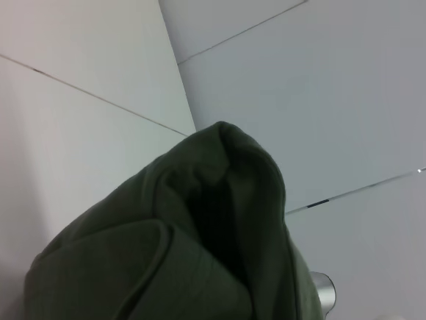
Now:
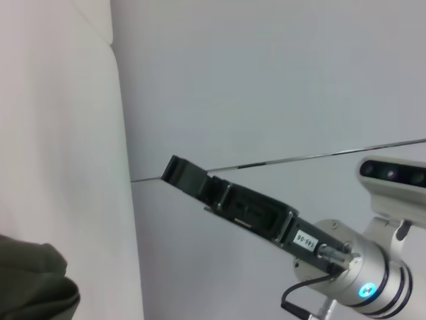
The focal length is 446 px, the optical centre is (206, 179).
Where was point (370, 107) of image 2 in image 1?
[396, 149]
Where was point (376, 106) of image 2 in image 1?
[401, 147]
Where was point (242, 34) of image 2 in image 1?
[288, 113]
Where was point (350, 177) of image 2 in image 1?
[392, 204]
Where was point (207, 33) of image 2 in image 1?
[262, 117]
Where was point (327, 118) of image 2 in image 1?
[365, 162]
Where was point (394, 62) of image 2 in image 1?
[408, 111]
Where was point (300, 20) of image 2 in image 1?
[329, 95]
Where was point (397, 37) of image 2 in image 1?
[406, 91]
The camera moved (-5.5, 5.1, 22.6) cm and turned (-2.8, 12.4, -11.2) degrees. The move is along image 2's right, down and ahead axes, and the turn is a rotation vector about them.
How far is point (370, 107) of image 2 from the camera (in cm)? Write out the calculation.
Same point in image 1: (396, 149)
Lens distortion: small
With the camera's turn undone = (396, 149) rotated by (2.8, -12.4, 11.2) degrees = (295, 156)
Parallax in x = 295 - 370 = -75 px
Pixels from centre = 295 - 206 = 89 px
Depth = (focal length × move right - pixels from centre × move ahead) / parallax = (446 × (-5.5) - 89 × 22.6) / (-75) = (-2453 - 2011.4) / (-75) = -4464.4 / (-75) = 59.5 cm
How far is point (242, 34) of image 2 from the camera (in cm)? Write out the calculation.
Same point in image 1: (288, 113)
Lens distortion: small
With the camera's turn undone = (288, 113) rotated by (2.8, -12.4, 11.2) degrees = (205, 100)
Parallax in y = 100 - 34 = 66 px
Pixels from centre = 100 - 179 = -79 px
Depth = (focal length × move down - pixels from centre × move ahead) / parallax = (446 × 5.1 - (-79) × 22.6) / 66 = (2274.6 - (-1785.4)) / 66 = 4060 / 66 = 61.5 cm
